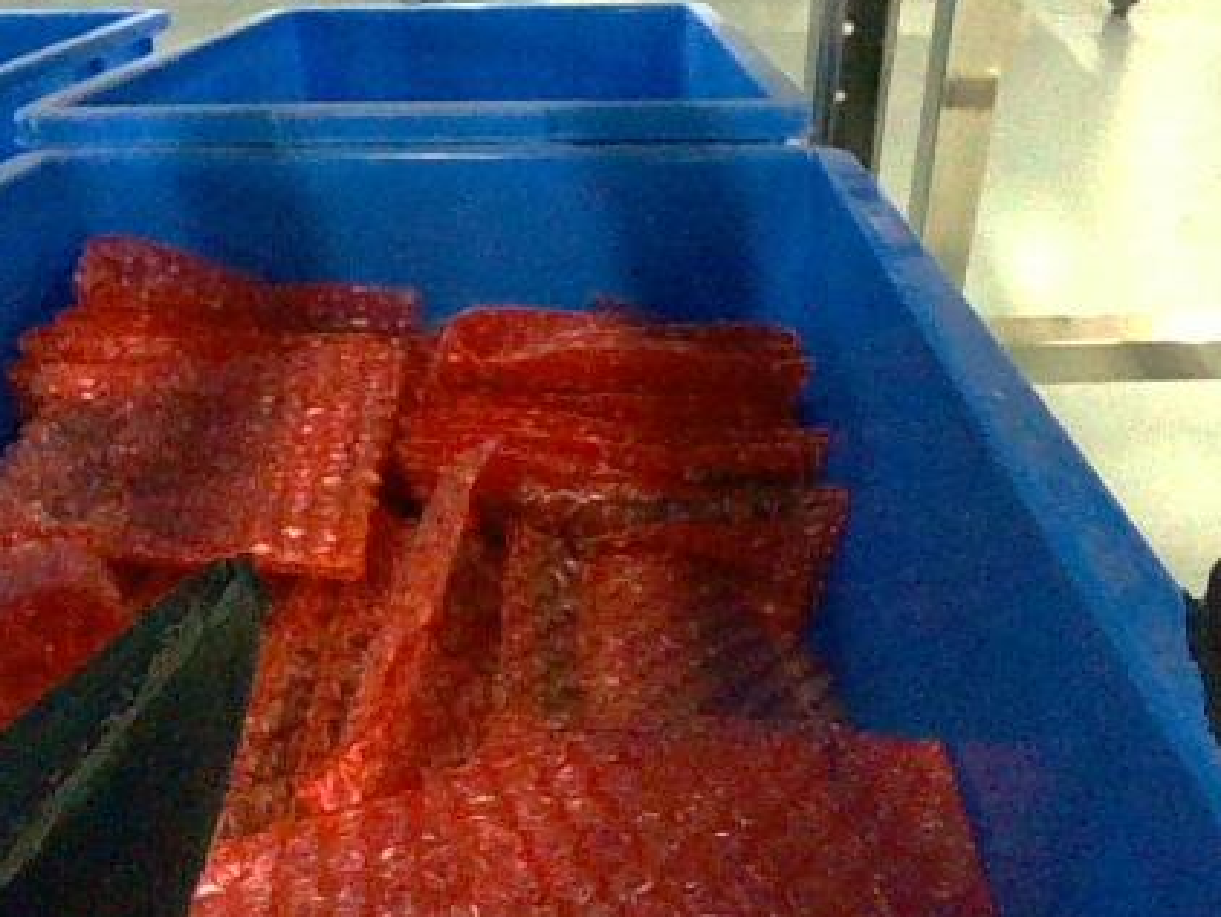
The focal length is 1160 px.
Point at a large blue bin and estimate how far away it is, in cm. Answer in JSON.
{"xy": [368, 73], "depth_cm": 93.4}
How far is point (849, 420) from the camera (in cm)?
38.3
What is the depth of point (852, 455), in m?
0.378
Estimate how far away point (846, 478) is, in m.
0.387
